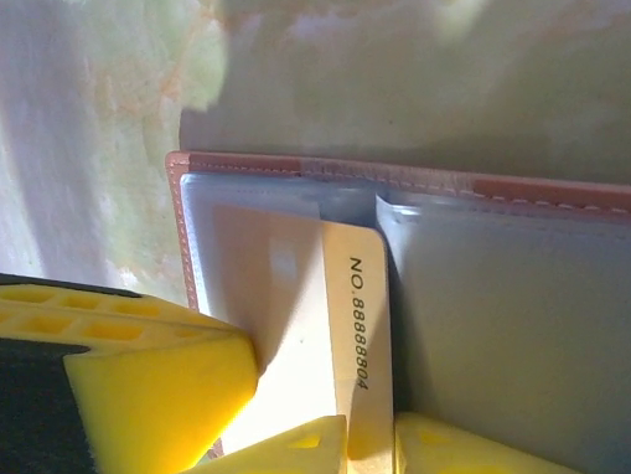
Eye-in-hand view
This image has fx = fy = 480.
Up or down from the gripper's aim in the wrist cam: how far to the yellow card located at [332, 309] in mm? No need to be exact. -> Up by 23 millimetres.
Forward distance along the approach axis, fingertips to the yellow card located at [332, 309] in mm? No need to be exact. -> 10 millimetres.
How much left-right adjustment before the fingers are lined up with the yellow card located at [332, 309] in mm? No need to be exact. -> Left by 7 millimetres.
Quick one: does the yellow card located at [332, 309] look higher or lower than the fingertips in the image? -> Higher.
